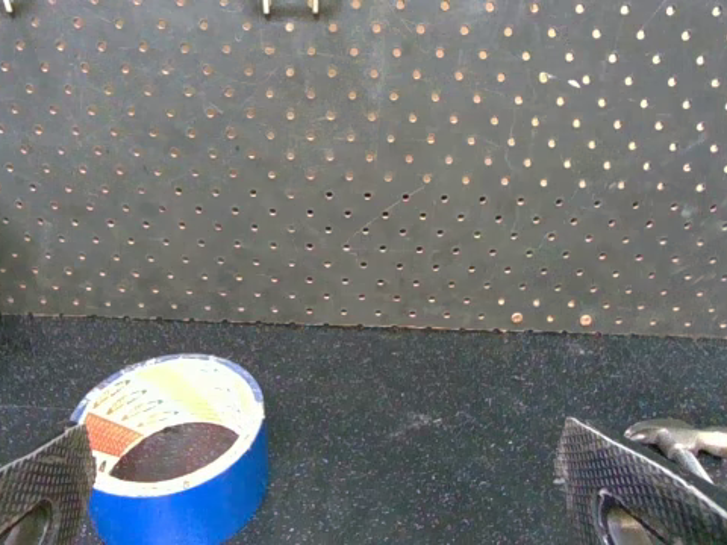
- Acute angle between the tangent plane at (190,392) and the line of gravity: 5°
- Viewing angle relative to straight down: 59°
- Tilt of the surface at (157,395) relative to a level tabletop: 86°
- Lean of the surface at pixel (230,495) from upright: 3°
